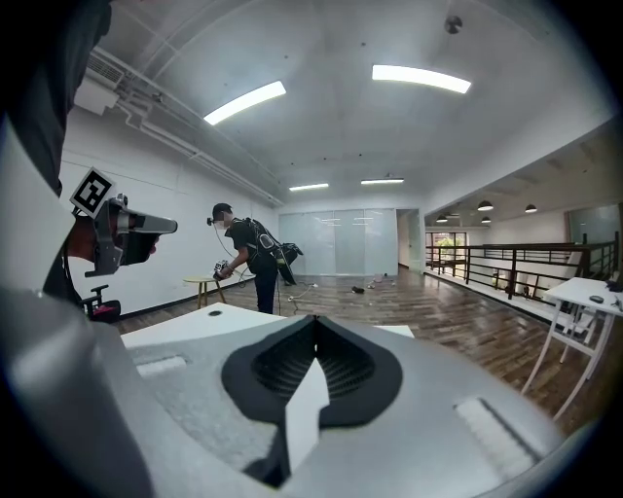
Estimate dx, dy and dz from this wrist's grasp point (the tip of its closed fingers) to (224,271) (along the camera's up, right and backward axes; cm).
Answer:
(-14.2, -80.9, -106.8)

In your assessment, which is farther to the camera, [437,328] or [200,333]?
[437,328]

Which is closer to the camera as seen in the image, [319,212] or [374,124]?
[374,124]

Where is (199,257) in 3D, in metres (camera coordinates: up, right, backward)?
(-0.142, -2.249, -2.390)

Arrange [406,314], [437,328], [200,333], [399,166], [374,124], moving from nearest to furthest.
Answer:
[200,333] → [437,328] → [406,314] → [374,124] → [399,166]

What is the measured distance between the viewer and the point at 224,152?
260.1cm

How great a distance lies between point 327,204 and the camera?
467.9cm

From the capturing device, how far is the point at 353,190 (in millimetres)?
4492

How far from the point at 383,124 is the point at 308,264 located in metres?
4.231

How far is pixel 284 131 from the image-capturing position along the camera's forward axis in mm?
2592

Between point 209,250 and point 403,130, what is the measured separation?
15.643 feet

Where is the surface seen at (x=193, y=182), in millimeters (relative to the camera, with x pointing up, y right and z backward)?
(1268, -2323, -2162)

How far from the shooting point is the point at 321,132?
2.672 m

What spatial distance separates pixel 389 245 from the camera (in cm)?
424.4

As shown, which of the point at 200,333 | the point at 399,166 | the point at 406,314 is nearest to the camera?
the point at 200,333

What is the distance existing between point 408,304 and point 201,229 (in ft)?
12.924

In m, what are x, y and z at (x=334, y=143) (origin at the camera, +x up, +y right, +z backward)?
(2.499, 0.404, -3.030)

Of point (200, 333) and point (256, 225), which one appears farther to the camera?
point (256, 225)

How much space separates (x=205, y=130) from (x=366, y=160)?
12.589 ft

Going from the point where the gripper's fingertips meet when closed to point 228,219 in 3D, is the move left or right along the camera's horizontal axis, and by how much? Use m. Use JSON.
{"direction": "left", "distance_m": 0.846}

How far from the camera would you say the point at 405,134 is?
2485mm

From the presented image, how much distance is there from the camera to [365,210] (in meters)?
4.413

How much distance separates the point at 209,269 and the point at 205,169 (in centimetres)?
206.5

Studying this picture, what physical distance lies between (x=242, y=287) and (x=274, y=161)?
11.268ft

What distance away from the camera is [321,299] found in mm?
2639

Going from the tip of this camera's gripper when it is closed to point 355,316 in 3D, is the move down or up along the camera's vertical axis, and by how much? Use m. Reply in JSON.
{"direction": "down", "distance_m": 0.864}

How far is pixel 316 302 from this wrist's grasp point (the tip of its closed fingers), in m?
2.495
